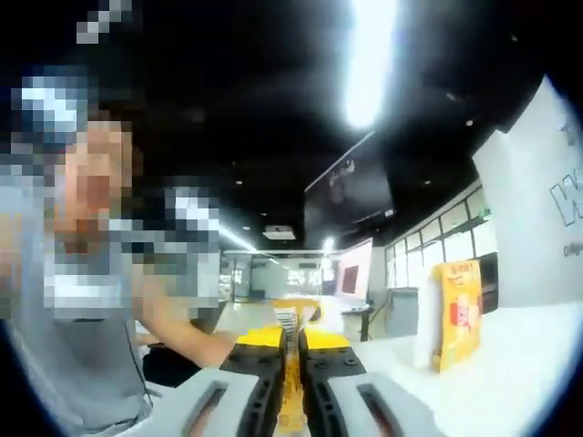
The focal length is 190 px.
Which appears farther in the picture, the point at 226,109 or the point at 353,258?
the point at 226,109

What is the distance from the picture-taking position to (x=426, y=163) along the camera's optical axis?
7.563 ft

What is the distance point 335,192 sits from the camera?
84.1cm

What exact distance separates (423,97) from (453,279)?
2.196 meters

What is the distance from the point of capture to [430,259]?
3664 mm

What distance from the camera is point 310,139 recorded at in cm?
215.1

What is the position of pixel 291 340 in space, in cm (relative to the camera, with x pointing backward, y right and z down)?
(-10.3, -0.1, 6.4)

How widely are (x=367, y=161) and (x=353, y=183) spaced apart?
10.8 centimetres

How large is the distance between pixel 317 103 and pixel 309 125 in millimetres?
310

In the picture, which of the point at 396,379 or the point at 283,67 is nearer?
the point at 396,379

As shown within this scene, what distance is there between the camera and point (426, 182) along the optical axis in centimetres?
269.0

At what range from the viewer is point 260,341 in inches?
3.44

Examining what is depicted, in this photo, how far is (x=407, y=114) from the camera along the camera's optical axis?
1634mm

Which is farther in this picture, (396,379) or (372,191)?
(372,191)

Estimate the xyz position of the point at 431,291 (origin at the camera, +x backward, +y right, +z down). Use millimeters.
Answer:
(-322, 296, 126)

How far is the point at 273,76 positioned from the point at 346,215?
1583 mm

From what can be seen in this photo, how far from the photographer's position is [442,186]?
268.4 centimetres
